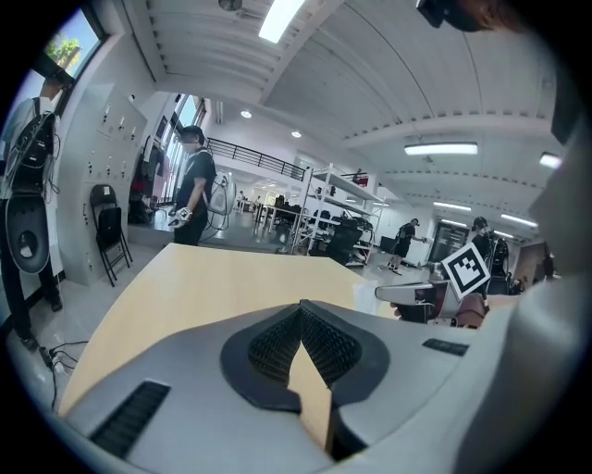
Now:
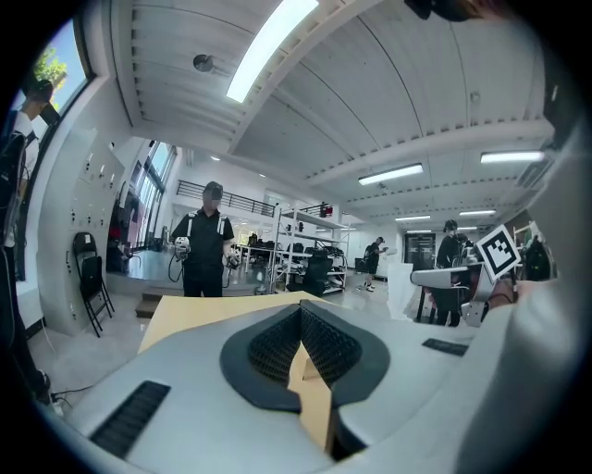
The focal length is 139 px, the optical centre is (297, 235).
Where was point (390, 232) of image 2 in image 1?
[425, 217]
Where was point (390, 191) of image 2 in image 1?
[436, 169]
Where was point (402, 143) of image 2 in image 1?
[459, 116]
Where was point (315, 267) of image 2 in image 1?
[342, 236]
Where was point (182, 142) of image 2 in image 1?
[209, 92]
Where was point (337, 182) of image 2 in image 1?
[378, 148]
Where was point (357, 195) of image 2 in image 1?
[398, 167]
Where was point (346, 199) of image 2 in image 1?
[385, 170]
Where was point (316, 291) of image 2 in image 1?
[339, 261]
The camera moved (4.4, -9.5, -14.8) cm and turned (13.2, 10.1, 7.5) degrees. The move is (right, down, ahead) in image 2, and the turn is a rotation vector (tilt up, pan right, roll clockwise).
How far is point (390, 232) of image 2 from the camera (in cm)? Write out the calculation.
Match in image 1: (425, 217)
Lens distortion: too large to triangulate
Estimated depth: about 502.3 cm
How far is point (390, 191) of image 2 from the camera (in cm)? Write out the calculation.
Match in image 1: (436, 169)
Lens distortion: too large to triangulate
Estimated depth: about 317.8 cm
